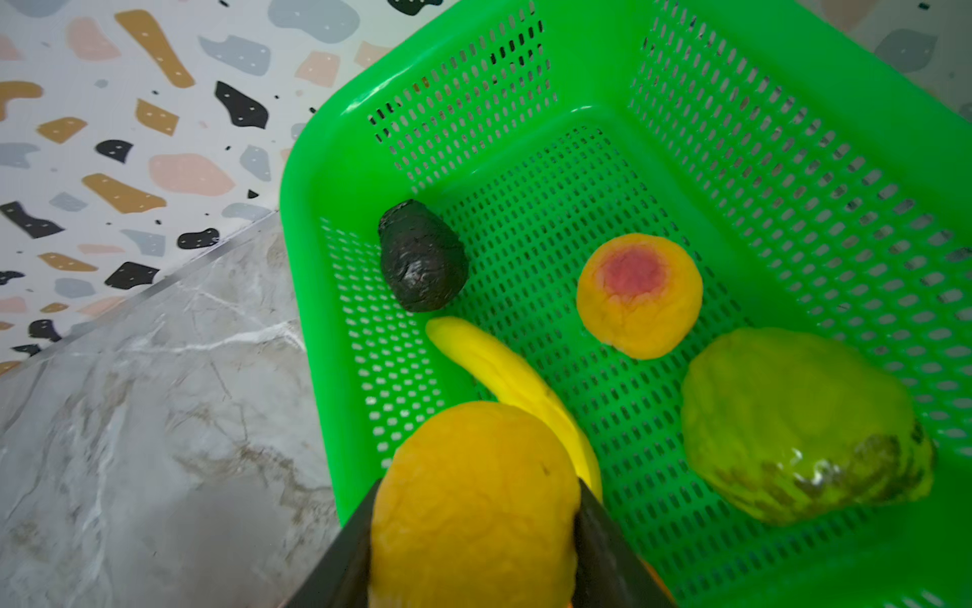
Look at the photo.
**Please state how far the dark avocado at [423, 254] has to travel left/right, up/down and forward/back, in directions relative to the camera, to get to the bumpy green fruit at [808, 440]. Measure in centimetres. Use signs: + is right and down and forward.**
[15.0, 7.3, -9.6]

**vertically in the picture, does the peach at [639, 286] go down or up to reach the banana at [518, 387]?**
down

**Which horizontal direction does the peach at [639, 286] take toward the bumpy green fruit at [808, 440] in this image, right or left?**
right

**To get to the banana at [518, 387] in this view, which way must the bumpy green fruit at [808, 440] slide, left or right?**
left

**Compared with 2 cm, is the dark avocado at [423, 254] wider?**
yep

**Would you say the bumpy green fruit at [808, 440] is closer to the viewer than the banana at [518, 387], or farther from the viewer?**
closer

